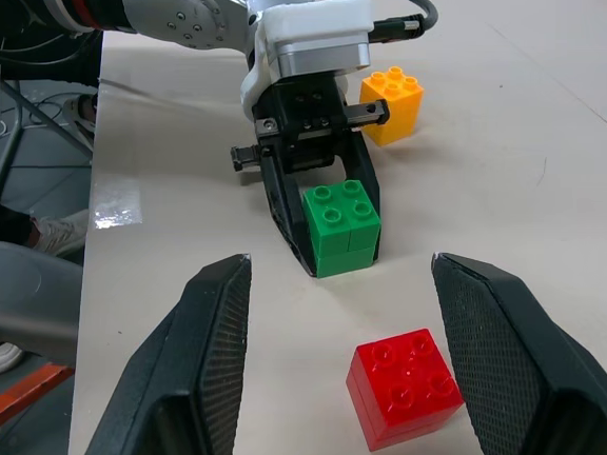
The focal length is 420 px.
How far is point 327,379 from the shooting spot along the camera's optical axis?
184 mm

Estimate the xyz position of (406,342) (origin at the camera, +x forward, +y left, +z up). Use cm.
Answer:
(15.8, -3.9, -4.4)

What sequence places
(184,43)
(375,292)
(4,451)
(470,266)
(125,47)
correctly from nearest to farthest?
(470,266) < (375,292) < (184,43) < (125,47) < (4,451)

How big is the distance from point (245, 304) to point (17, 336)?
14.09 inches

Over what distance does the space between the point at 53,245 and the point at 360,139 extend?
103.4 centimetres

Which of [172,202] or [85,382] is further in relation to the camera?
[172,202]

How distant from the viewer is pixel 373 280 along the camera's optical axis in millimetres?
218

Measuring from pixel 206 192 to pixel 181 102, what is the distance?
0.102 m

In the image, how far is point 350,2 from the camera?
0.169m

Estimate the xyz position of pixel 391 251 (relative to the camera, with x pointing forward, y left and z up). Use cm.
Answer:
(23.0, -4.8, -1.3)

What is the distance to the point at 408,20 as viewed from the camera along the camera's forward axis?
19.7 centimetres

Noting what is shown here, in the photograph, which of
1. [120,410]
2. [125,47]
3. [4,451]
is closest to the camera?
[120,410]

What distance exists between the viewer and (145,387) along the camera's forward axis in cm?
6.1

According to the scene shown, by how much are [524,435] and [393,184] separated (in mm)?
209

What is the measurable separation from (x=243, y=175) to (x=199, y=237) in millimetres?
55

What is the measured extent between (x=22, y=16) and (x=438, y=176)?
28.7cm

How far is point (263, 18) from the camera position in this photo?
16.7 centimetres

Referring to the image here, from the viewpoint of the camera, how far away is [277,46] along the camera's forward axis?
16.9 cm

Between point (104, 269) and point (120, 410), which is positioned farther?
point (104, 269)

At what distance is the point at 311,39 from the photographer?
0.555ft

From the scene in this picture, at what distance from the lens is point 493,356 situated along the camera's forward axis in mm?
74

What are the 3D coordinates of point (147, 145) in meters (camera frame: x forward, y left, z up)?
(0.286, 0.108, 0.057)

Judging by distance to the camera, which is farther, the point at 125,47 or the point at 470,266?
the point at 125,47
